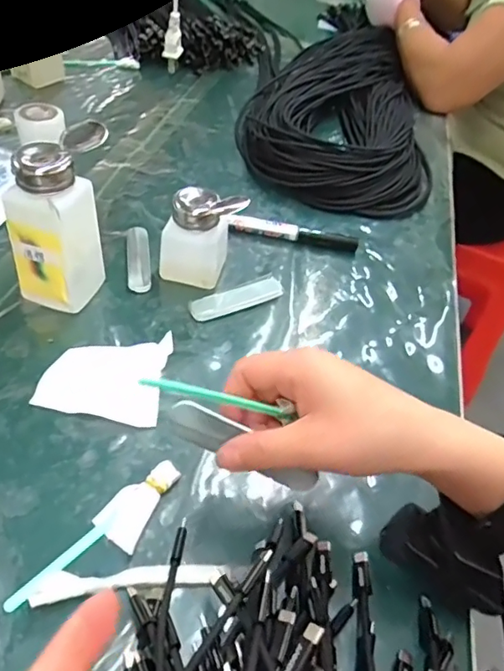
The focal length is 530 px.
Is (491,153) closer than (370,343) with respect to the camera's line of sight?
No

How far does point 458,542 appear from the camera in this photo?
28.0cm

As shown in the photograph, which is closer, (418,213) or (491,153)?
(418,213)

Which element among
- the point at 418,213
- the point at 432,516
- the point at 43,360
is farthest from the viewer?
the point at 418,213

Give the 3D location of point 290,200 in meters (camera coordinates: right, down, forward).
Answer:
(0.043, -0.153, 0.597)

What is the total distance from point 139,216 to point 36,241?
168mm

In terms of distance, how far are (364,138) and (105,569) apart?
1.954ft

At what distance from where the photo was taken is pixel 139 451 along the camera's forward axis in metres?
0.36

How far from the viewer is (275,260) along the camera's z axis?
1.735 ft

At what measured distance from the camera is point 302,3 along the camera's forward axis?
126.5 cm

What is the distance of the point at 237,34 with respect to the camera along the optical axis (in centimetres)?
84.4

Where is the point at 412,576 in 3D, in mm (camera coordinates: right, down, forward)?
(97, 145, 319)

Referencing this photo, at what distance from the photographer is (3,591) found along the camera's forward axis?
290mm

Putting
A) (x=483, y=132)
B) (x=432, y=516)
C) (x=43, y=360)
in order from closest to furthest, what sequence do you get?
(x=432, y=516) < (x=43, y=360) < (x=483, y=132)

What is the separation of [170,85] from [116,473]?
2.064 feet

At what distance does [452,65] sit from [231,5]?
0.51 meters

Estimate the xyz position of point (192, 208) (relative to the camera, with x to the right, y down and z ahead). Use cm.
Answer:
(-4.9, -10.4, 43.5)

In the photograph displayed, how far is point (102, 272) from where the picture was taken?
457 millimetres

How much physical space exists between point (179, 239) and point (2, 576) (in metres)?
0.28

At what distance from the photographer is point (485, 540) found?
27.7 cm

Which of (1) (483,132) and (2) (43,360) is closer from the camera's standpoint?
(2) (43,360)

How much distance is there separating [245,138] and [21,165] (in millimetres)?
374

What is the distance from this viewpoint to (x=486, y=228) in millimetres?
1127
